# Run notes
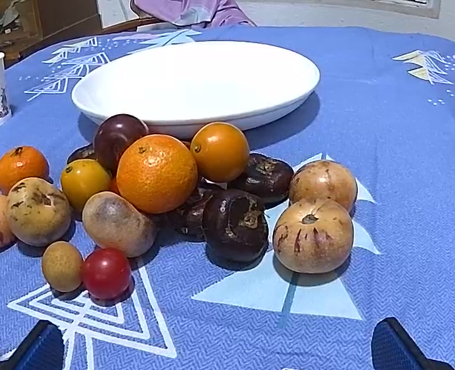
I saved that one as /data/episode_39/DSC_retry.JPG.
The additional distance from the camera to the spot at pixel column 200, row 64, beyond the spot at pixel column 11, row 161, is 0.22 metres.
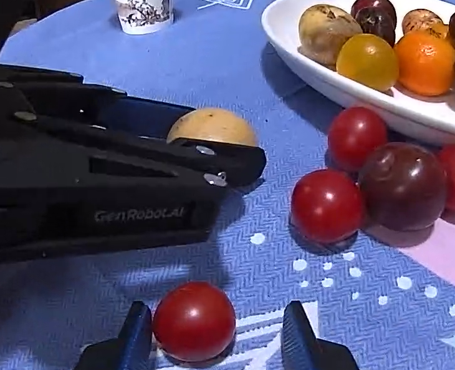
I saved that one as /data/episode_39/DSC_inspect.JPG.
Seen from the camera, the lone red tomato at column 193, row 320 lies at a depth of 0.11 metres.
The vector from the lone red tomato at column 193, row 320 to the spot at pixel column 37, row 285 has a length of 0.08 metres.
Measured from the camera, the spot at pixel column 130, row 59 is 0.30 metres away.
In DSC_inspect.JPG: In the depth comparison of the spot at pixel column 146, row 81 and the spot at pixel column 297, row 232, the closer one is the spot at pixel column 297, row 232.
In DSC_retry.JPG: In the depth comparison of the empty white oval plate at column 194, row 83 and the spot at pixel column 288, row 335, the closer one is the spot at pixel column 288, row 335.
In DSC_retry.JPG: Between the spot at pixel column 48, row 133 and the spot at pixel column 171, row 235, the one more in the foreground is the spot at pixel column 171, row 235.
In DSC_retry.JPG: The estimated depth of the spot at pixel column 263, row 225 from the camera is 0.22 metres.
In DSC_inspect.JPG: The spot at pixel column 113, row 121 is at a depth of 0.17 metres.
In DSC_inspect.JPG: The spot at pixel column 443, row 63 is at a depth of 0.20 metres.
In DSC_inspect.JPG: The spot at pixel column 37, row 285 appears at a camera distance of 0.15 metres.
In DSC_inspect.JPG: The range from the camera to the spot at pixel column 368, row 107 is 0.18 metres.
